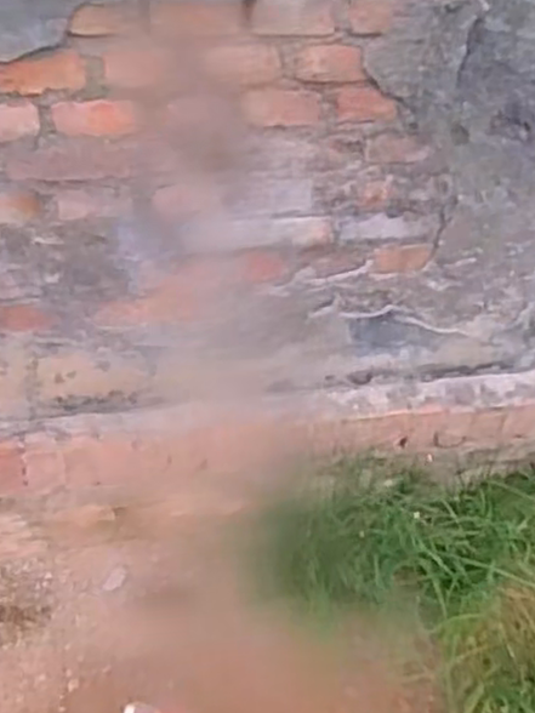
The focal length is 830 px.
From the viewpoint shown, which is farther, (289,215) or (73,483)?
(73,483)

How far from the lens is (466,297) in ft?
4.571

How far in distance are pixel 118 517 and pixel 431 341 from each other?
63.1cm

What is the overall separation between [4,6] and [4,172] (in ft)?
0.738

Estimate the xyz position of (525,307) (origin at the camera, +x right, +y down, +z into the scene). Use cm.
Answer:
(44.4, -8.5, 144.2)

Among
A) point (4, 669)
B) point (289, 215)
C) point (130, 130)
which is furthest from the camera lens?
point (4, 669)

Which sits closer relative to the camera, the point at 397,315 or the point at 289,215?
the point at 289,215

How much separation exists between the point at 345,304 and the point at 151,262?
13.29 inches

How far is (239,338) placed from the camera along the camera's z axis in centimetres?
136.0

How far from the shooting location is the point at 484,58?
3.646ft

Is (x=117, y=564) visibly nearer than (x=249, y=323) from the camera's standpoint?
No

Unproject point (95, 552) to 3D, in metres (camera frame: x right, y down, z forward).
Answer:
(-0.315, 0.357, 1.531)

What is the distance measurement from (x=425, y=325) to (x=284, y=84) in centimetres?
51.5

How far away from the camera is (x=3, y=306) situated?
1.204 meters

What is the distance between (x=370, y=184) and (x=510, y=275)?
323 mm

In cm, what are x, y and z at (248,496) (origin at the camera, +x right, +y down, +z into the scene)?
(-3.6, 25.5, 153.6)

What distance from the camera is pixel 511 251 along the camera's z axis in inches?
53.00

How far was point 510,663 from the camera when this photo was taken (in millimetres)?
1371

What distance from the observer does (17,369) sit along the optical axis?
127.5 cm

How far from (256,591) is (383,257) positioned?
636mm

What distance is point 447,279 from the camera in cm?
135.9

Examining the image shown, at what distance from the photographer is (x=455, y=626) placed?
137.7cm

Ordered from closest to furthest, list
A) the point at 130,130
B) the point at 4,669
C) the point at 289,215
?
the point at 130,130, the point at 289,215, the point at 4,669
